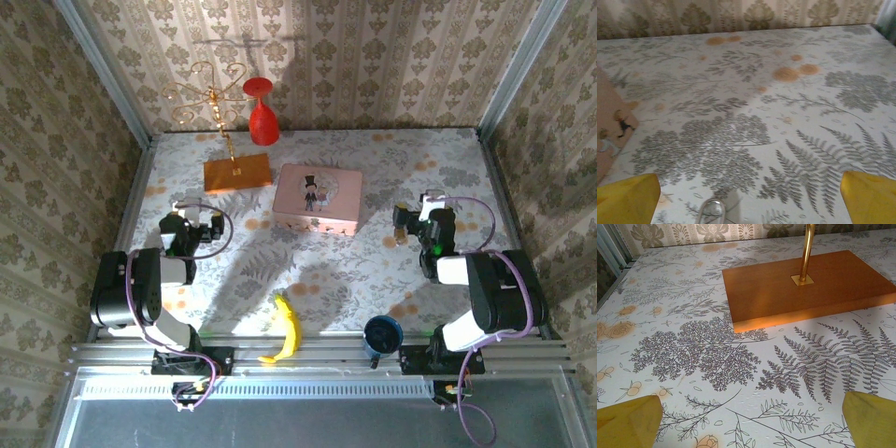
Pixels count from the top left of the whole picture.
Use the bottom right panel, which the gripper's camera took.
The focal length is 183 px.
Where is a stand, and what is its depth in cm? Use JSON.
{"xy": [807, 294], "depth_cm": 23.0}
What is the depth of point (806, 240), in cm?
21.2
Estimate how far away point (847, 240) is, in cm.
36.2
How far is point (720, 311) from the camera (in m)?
0.243
